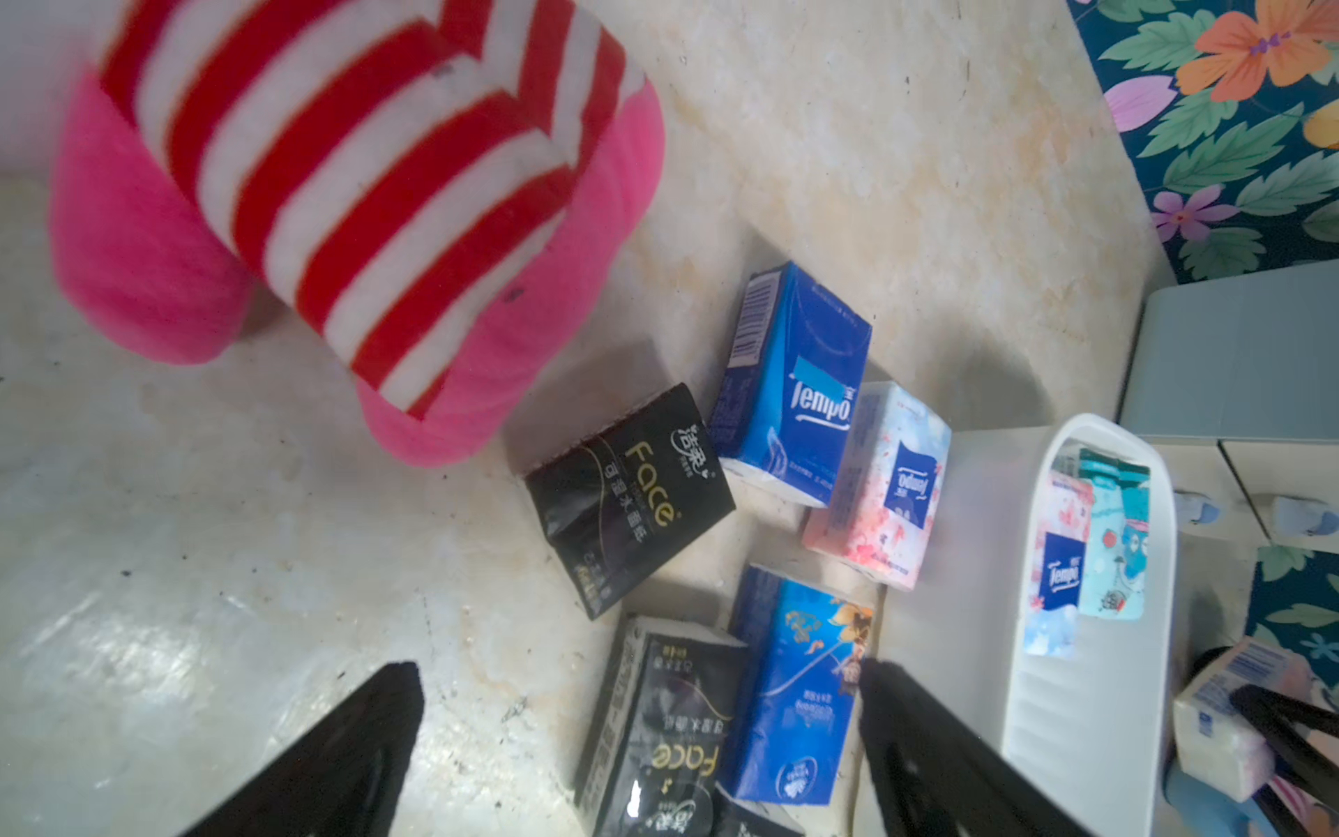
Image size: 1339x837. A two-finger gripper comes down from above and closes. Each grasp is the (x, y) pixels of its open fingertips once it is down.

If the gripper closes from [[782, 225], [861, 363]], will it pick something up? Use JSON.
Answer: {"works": false, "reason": "slips"}

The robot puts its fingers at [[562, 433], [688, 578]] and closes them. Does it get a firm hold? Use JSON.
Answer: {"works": false, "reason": "off_balance"}

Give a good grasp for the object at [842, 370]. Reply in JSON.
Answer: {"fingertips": [[652, 364], [787, 529]]}

